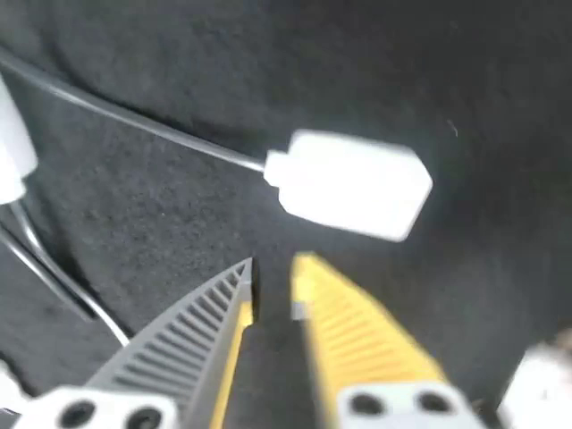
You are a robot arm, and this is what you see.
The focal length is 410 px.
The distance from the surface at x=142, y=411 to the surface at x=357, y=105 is 12.1 cm.
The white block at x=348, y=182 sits 14.4 cm from the camera.
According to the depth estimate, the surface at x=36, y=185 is 17.3 cm from the camera.
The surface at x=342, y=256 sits 18.9 cm from the camera.
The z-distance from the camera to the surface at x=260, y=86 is 14.8 cm.
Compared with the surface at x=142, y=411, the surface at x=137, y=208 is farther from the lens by 10.6 cm.
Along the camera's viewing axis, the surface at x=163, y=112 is 15.5 cm out.
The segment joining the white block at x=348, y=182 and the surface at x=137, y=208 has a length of 9.3 cm.
